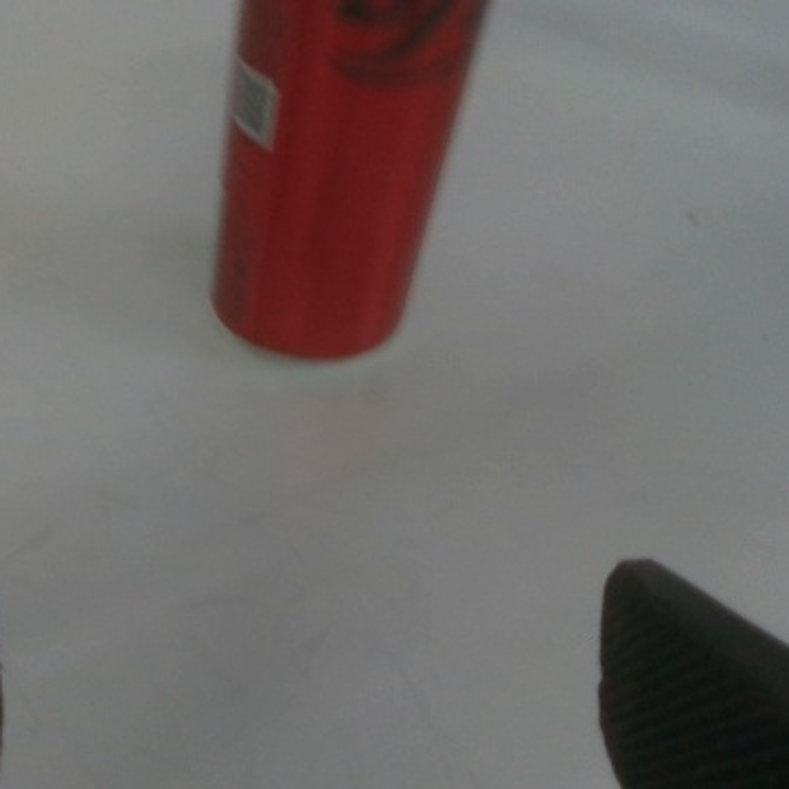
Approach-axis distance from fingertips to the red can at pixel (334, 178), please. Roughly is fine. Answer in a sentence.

Along where the gripper points, the separation between its tips and the red can at pixel (334, 178) is 5 in.

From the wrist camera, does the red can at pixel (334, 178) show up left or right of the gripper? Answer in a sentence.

The lateral correction needed for the red can at pixel (334, 178) is to the right.

